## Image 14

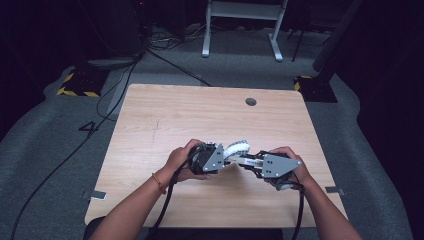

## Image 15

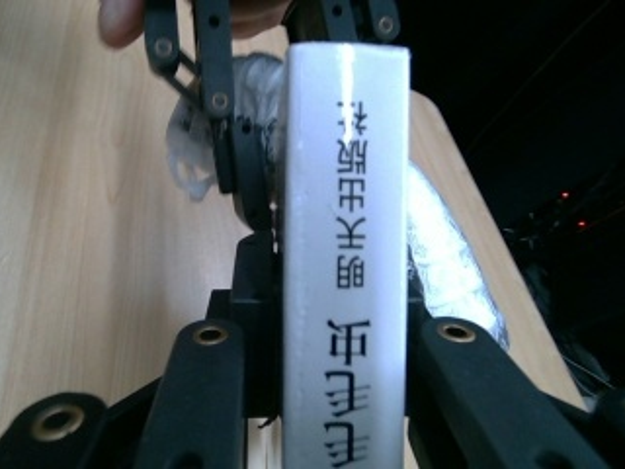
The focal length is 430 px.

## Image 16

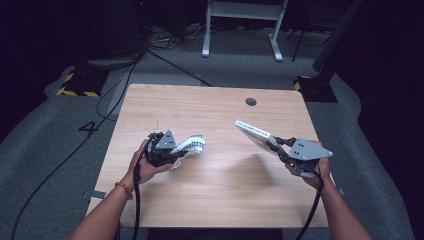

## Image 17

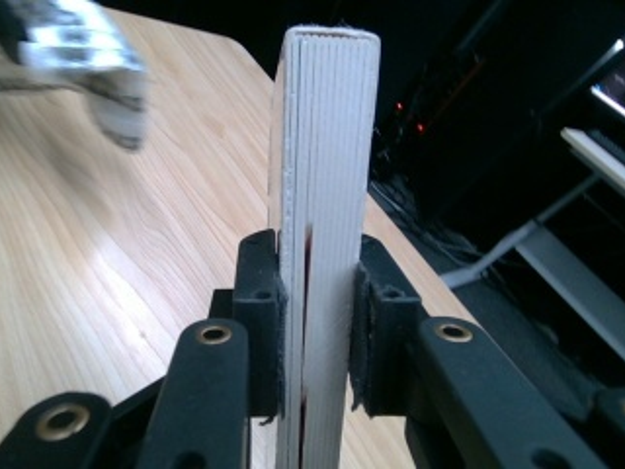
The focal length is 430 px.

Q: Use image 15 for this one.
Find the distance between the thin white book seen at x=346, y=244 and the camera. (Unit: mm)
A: 64 millimeters.
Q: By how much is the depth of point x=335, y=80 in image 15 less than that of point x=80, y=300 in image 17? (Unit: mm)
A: 187 millimeters.
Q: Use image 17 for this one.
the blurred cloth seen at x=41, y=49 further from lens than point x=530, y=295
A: No.
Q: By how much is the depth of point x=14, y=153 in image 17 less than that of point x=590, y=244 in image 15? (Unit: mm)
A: 1412 millimeters.
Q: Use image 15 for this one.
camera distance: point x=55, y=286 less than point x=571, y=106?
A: Yes.
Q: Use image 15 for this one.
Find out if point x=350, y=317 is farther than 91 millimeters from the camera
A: No.
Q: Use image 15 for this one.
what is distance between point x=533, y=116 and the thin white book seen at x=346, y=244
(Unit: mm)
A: 1529 millimeters.
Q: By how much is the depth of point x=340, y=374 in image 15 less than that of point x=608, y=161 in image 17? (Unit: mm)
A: 1224 millimeters.
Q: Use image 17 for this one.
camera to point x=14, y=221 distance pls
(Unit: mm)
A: 259 millimeters.
